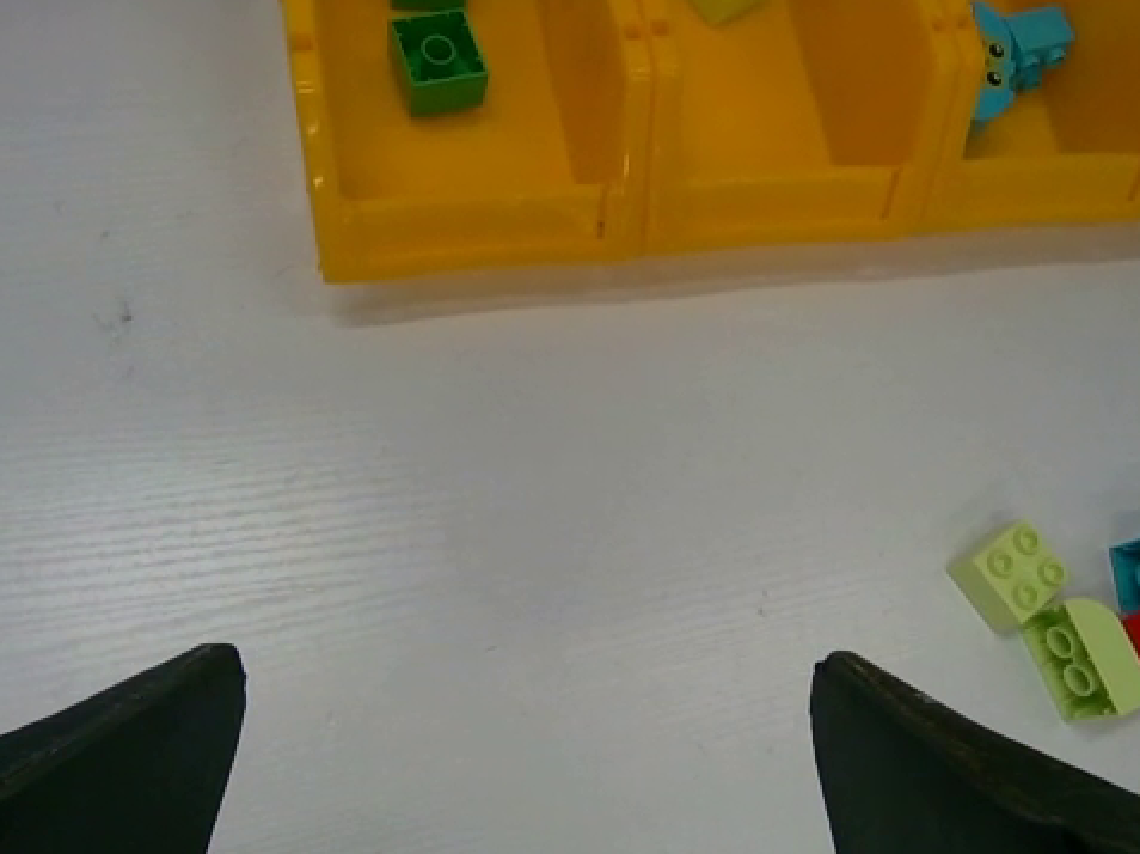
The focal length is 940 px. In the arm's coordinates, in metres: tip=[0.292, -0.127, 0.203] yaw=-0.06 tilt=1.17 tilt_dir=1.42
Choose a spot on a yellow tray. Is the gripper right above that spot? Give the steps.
Yellow tray: at (641, 127)
Going straight down, the gripper lands at: (430, 756)
Offset right in the picture ≈ 0.058 m
Offset up in the picture ≈ 0.211 m
Picture right, in the arm's axes = (cos(yaw), sin(yaw)) = (cos(-0.06), sin(-0.06)) = (0.998, -0.060)
Picture up, in the arm's axes = (-sin(yaw), cos(yaw)) = (0.060, 0.998)
Move = offset right · picture right + offset up · picture up = 0.058 · (0.998, -0.060) + 0.211 · (0.060, 0.998) = (0.071, 0.207) m
Target = tip + move = (0.292, -0.127) + (0.071, 0.207) = (0.363, 0.080) m
Distance to move = √(0.071² + 0.207²) = 0.219 m
Lined up (within 0.02 m)? 0.219 ≥ 0.02, so no
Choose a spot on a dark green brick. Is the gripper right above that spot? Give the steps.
Dark green brick: at (433, 51)
Going straight down, the gripper lands at: (430, 756)
Offset right in the picture ≈ -0.012 m
Offset up in the picture ≈ 0.274 m
Picture right, in the arm's axes = (cos(yaw), sin(yaw)) = (cos(-0.06), sin(-0.06)) = (0.998, -0.060)
Picture up, in the arm's axes = (-sin(yaw), cos(yaw)) = (0.060, 0.998)
Move = offset right · picture right + offset up · picture up = -0.012 · (0.998, -0.060) + 0.274 · (0.060, 0.998) = (0.004, 0.274) m
Target = tip + move = (0.292, -0.127) + (0.004, 0.274) = (0.296, 0.147) m
Distance to move = √(0.004² + 0.274²) = 0.274 m
Lined up (within 0.02 m)? 0.274 ≥ 0.02, so no
